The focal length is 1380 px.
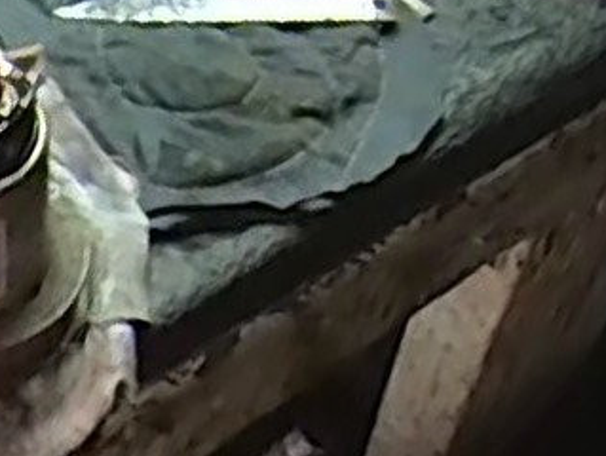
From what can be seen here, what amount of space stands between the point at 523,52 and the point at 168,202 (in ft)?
0.506

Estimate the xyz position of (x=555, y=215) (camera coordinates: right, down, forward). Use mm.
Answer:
(105, -5, 592)

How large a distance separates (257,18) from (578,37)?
0.396ft

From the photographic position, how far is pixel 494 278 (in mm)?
624

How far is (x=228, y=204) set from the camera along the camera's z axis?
0.452 metres

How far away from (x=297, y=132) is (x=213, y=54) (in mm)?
50

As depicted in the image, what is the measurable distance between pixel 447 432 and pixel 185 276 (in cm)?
31.7

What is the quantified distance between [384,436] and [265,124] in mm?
349

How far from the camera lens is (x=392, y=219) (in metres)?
0.504

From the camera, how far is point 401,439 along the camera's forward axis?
2.519 ft

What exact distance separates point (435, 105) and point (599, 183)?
0.440 feet

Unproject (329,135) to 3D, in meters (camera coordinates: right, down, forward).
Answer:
(0.009, -0.031, 0.474)

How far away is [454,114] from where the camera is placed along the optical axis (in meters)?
0.499

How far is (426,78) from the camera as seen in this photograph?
0.505 metres

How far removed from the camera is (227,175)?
457 millimetres

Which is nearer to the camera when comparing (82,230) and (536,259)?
(82,230)

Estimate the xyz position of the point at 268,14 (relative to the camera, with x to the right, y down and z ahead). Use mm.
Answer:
(-13, -79, 508)

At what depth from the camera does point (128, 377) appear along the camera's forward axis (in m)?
0.405

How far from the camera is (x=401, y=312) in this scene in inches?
21.33

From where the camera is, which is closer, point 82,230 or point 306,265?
point 82,230

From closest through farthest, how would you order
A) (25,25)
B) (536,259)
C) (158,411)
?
(158,411)
(25,25)
(536,259)

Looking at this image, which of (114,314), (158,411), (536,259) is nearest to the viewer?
(114,314)

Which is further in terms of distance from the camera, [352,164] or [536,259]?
[536,259]
